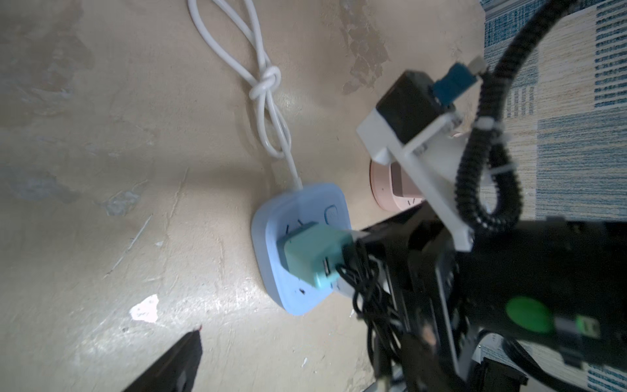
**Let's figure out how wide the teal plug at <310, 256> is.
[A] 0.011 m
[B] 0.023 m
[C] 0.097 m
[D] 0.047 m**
[D]

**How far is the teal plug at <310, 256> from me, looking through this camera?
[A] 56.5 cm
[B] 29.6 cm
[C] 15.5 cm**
[C]

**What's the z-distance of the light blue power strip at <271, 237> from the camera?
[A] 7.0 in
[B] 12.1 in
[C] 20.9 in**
[A]

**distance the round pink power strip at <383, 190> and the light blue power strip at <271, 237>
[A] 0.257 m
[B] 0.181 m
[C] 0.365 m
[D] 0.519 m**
[B]

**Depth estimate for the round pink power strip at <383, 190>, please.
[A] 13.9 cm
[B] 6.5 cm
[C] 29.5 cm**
[C]

